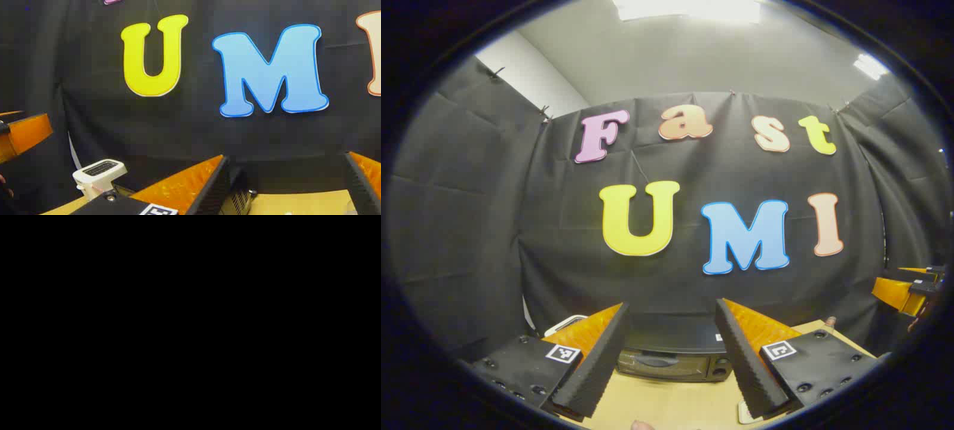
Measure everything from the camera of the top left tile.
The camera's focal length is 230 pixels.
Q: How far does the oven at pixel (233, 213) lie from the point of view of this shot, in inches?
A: 20.5 in.
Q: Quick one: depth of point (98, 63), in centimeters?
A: 84.6 cm.
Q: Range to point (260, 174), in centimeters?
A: 72.1 cm.
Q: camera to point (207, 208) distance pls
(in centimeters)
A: 11.2 cm.
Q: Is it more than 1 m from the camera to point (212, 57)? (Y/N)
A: N.
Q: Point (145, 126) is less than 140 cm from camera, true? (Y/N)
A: Y.
